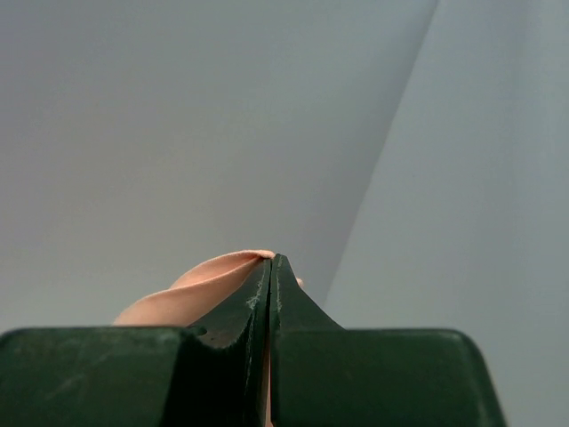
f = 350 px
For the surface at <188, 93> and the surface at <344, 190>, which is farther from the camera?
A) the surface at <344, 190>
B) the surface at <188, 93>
A
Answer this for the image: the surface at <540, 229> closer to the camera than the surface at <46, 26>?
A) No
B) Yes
B
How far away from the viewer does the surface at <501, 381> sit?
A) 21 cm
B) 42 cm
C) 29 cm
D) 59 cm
B
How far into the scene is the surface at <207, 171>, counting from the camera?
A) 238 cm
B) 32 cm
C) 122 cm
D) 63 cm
D
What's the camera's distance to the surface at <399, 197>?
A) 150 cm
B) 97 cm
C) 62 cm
C
